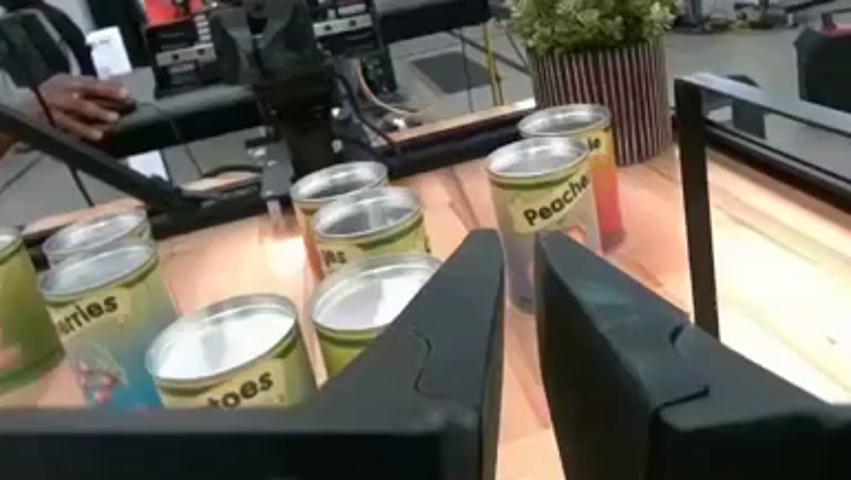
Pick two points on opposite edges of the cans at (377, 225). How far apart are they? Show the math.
Actual size ≈ 6.1 cm
Endpoints: (319, 240), (424, 214)
Size in the image = √((424 − 319)² + (240 − 214)²) = 108 px
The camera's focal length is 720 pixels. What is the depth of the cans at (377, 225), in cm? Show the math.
Depth = focal length × actual size ÷ size in the image = 720 × 6.1 ÷ 108 = 40.7 cm
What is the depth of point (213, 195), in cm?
76.3
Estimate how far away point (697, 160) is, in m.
0.28
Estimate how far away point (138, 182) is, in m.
0.73
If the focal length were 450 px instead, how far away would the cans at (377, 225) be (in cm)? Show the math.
Depth = focal length × actual size ÷ size in the image = 450 × 6.1 ÷ 108 = 25.4 cm
